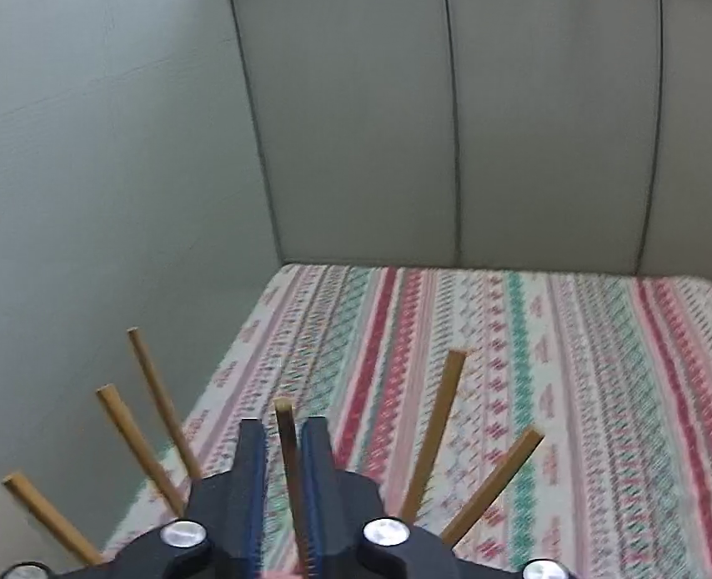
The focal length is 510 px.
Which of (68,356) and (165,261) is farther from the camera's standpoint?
(165,261)

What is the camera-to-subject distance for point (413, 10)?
0.81 m

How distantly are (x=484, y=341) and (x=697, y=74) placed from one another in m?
0.73

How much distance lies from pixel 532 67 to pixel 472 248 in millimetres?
390

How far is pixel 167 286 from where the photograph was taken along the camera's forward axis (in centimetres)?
72.9

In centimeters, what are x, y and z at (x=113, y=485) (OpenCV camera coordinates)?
(-32.0, 26.6, 60.1)

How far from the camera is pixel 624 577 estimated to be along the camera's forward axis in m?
0.28

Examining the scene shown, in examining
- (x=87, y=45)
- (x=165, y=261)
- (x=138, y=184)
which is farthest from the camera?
(x=165, y=261)

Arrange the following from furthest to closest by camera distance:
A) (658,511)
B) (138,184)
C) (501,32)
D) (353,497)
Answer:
1. (501,32)
2. (138,184)
3. (658,511)
4. (353,497)

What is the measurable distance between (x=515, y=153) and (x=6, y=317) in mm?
868

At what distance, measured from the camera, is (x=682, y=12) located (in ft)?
2.27

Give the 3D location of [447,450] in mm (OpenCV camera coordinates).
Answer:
(78, 131, 406)

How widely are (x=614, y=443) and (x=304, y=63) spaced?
824 millimetres

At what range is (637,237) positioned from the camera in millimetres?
953

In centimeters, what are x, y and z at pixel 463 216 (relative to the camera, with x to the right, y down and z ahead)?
(21.8, -14.6, 101.9)

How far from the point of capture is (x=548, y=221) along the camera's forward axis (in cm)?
98.2

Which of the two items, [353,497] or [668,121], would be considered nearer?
[353,497]

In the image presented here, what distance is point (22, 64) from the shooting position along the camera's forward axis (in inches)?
16.37

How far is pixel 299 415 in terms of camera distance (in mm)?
449

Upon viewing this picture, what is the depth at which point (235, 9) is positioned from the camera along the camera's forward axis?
86.6 cm

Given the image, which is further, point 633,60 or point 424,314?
point 633,60

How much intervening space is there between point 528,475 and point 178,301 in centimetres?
57.7

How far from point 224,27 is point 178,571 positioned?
3.173 ft
